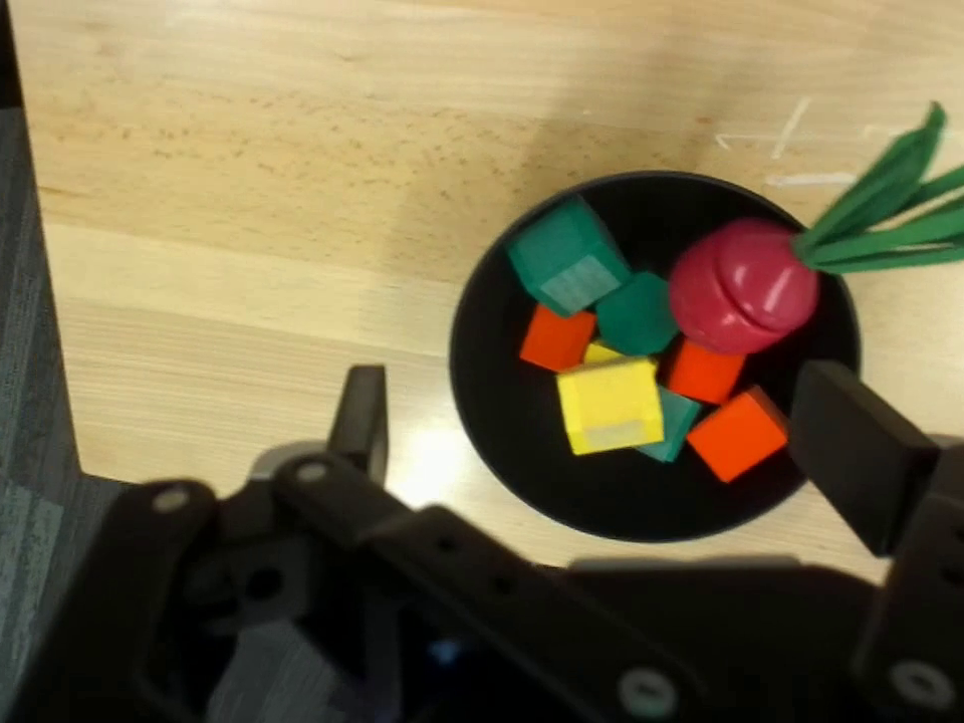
Q1. Does the yellow block at x=612, y=408 measure wider than 7.8 centimetres? Reply YES or NO.
A1. NO

Q2. Imagine someone sliding the green block at x=566, y=259 over to the radish at x=745, y=274. Right or left, in the image?
A2. Right

Q3. Looking at the gripper camera image, is the red-orange block at x=736, y=438 narrower than 2 centimetres? Reply YES or NO.
A3. NO

Q4. In comparison with the green block at x=566, y=259, is the red-orange block at x=736, y=438 positioned left or right in the photo?
A4. Right

Q5. Considering only width, is the green block at x=566, y=259 narrow enough to pass between fingers opened to 7 centimetres? Reply YES or NO.
A5. YES

Q6. Imagine sliding the yellow block at x=612, y=408 to where the green block at x=566, y=259 is: how far left/right, up/down and forward/back does it go, by the camera's axes?
A6. 2.2 centimetres left, 6.1 centimetres up and 2.0 centimetres back

Q7. To reach the red-orange block at x=736, y=438, which vertical direction in the picture must the green block at x=566, y=259 travel?
A7. Down

Q8. The radish at x=745, y=274 is the goal: which vertical direction on screen gets the yellow block at x=612, y=408 there?
A8. Up

